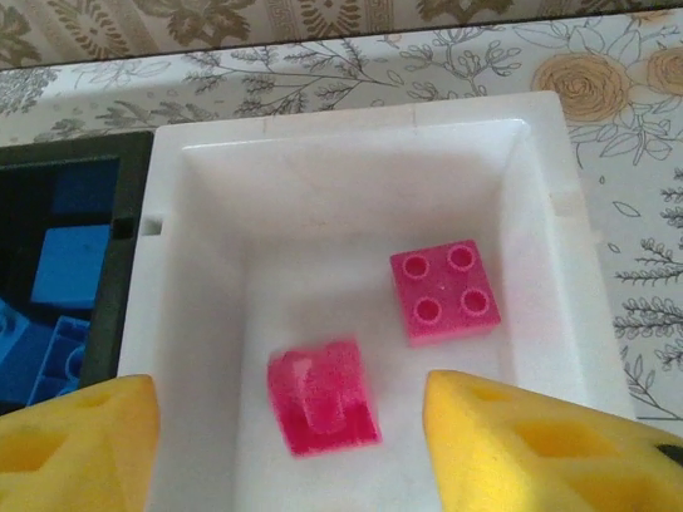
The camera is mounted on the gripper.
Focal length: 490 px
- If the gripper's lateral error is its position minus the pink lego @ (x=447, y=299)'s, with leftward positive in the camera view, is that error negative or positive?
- Positive
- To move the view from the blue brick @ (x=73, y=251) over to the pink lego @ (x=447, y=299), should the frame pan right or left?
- Right
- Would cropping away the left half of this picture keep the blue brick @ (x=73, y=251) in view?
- No
